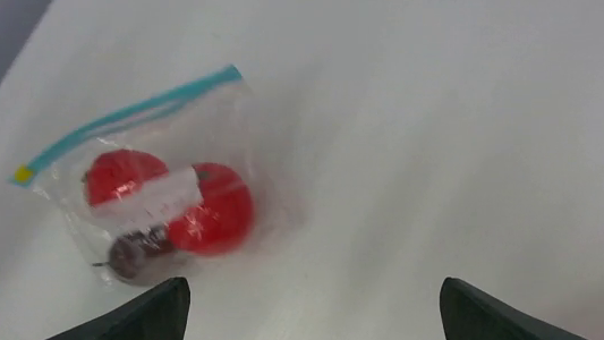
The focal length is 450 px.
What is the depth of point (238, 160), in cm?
43.3
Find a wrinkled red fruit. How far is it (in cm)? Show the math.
Location: (214, 226)
Edge pixels: (198, 255), (233, 170)
Size in the image = √((233 - 198)² + (255 - 170)²) = 92 px
Actual size ≈ 7.8 cm
Distance from the camera = focal length · actual size / size in the image = 450 · 7.8 / 92 = 38.2 cm
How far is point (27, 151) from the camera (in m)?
0.521
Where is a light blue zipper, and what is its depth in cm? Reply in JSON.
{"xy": [167, 103], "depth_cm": 47.2}
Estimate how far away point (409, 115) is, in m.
0.391
